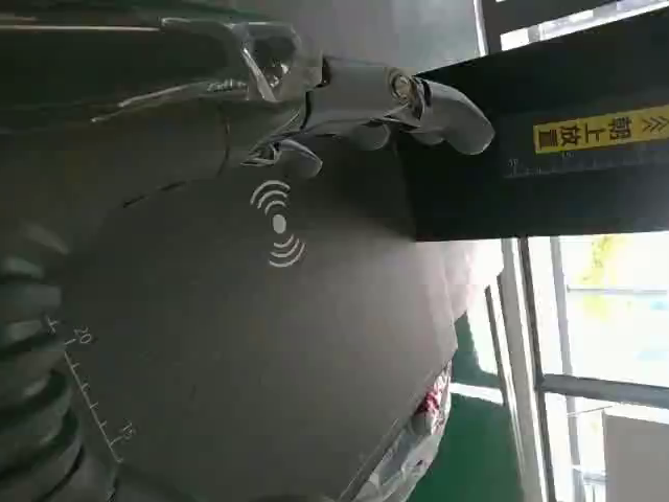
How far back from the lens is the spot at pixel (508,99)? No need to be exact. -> Somewhere near 34 cm.
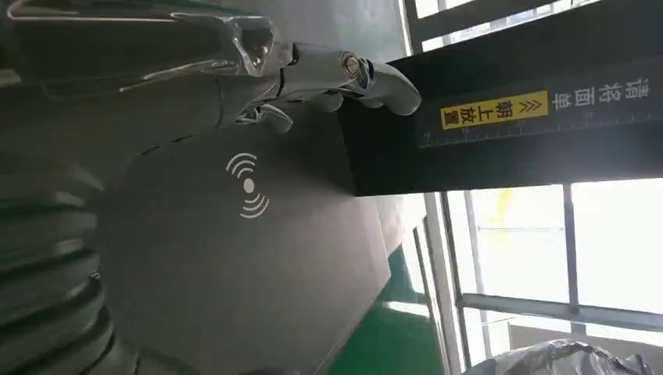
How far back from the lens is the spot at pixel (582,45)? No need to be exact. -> Somewhere near 27 cm.
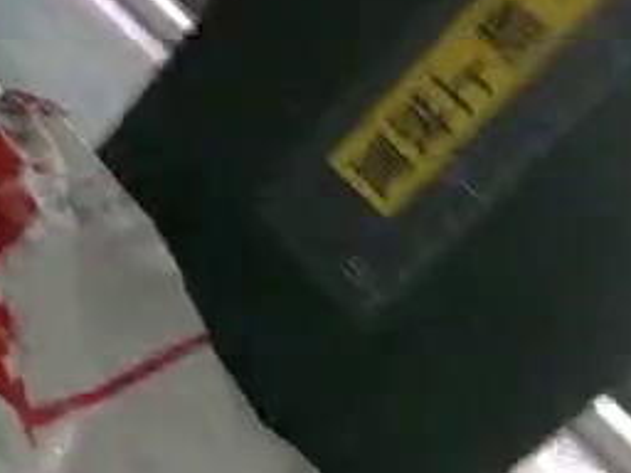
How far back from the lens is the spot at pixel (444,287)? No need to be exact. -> Somewhere near 31 cm.
